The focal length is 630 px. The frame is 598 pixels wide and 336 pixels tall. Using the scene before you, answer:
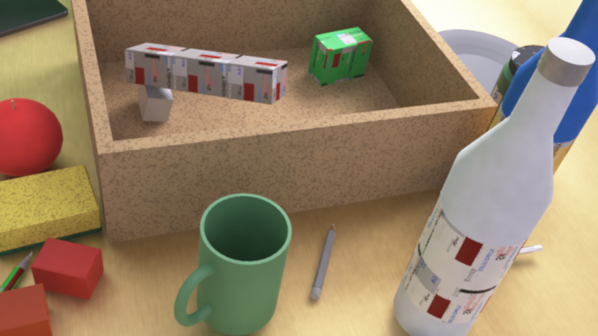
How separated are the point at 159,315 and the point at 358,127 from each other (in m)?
0.254

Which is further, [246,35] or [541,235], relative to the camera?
[246,35]

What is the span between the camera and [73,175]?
0.611 meters

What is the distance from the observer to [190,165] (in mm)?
566

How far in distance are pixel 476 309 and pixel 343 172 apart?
0.628ft

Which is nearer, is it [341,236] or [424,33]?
[341,236]

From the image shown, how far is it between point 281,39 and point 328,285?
15.34 inches

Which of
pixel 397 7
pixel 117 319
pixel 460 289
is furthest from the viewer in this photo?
pixel 397 7

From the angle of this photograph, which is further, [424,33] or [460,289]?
[424,33]

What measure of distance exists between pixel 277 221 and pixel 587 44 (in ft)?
0.982

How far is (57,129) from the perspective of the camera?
63.0cm

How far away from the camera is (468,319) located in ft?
1.798

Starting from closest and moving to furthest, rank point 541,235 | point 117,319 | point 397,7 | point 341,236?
point 117,319, point 341,236, point 541,235, point 397,7

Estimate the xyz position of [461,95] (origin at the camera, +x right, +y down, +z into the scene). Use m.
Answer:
(0.178, -0.079, 0.686)

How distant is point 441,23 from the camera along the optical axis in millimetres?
992

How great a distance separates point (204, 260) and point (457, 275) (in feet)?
0.669

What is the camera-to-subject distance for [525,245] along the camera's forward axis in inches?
26.83

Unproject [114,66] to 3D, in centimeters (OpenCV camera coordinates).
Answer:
(-23.4, -12.9, 79.3)

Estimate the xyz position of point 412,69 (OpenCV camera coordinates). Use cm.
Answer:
(14.0, -12.2, 77.7)

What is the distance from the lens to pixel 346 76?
32.91 inches

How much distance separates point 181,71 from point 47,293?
0.260 metres

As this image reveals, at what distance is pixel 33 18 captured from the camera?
83.2cm

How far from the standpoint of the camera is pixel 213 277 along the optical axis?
1.656 feet
